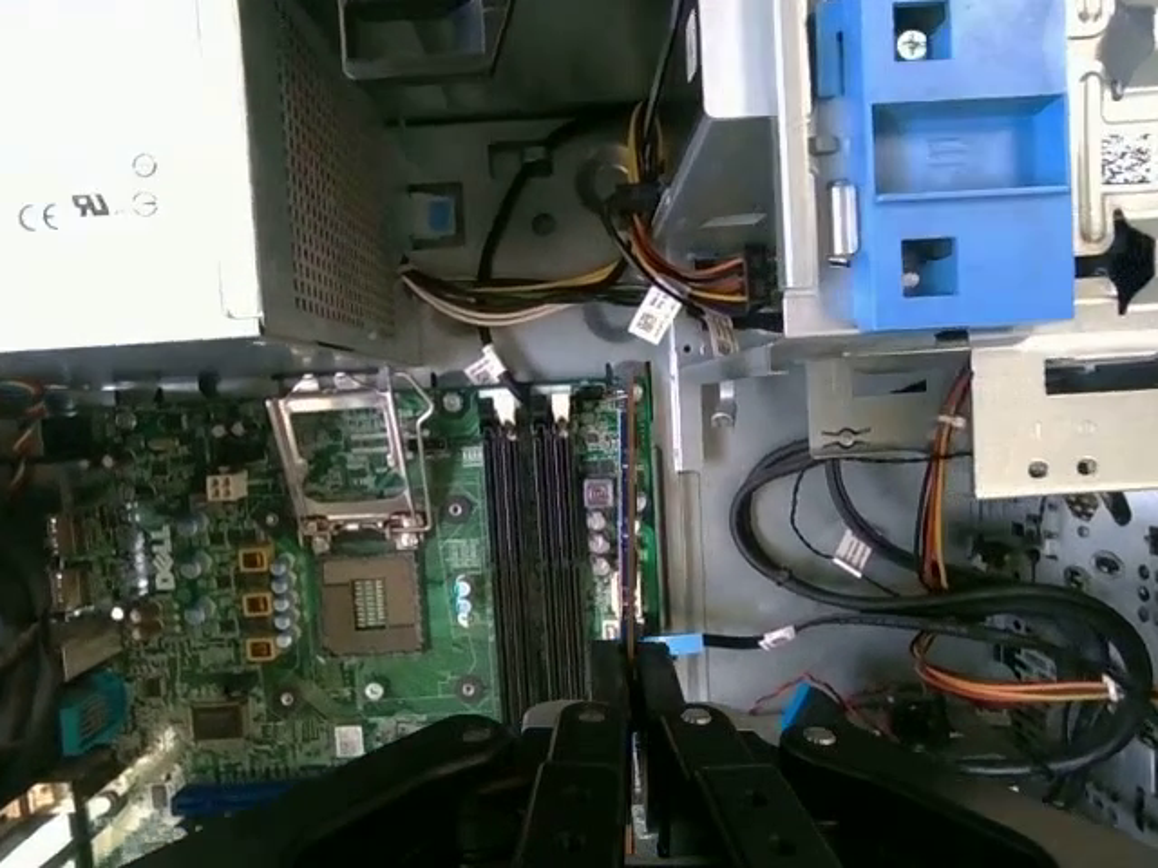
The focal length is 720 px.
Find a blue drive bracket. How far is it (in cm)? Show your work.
Pixel: (941, 163)
Endpoints: (845, 166), (1067, 158)
Size in the image = sqrt((1067 - 845)^2 + (166 - 158)^2) = 222 px
True size ≈ 4.1 cm
Distance = focal length * true size / size in the image = 720 * 4.1 / 222 = 13.3 cm
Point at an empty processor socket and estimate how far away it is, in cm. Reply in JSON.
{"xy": [371, 606], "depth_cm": 29.0}
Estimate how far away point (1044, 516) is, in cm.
27.7
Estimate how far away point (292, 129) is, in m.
0.16
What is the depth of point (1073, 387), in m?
0.14
